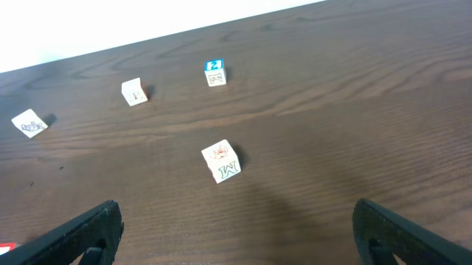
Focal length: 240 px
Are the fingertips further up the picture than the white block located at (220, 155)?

No.

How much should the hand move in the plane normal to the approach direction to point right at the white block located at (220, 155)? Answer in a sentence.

Aligning the claw with the white block located at (220, 155) in the gripper frame takes 16 millimeters to the left and 58 millimeters down.

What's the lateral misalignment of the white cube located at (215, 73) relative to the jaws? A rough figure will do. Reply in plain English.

30 millimeters to the left to line up with the white cube located at (215, 73).

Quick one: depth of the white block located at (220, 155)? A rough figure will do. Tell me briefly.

Approximately 255 millimeters.

